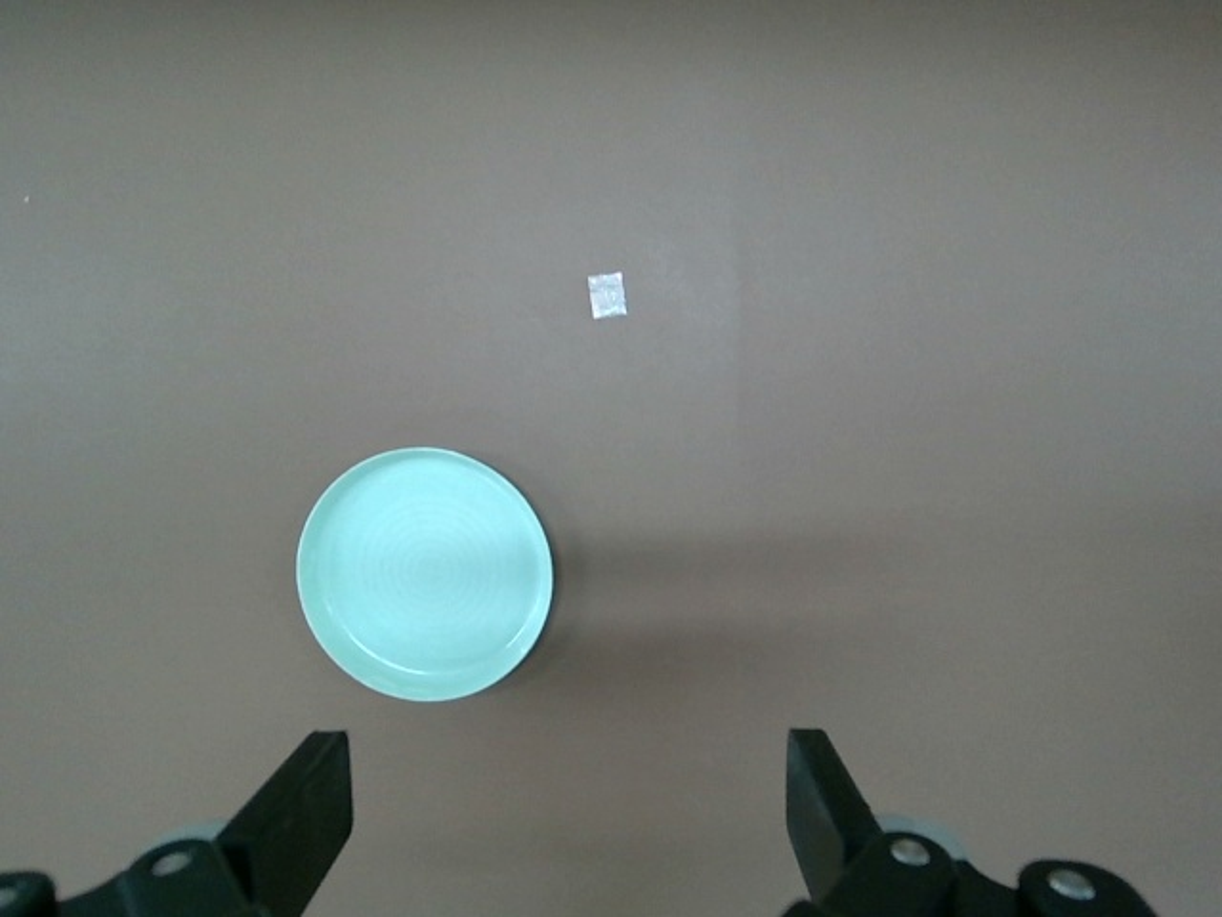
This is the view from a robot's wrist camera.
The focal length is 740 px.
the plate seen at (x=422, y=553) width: 7 in
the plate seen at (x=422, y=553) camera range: 21 in
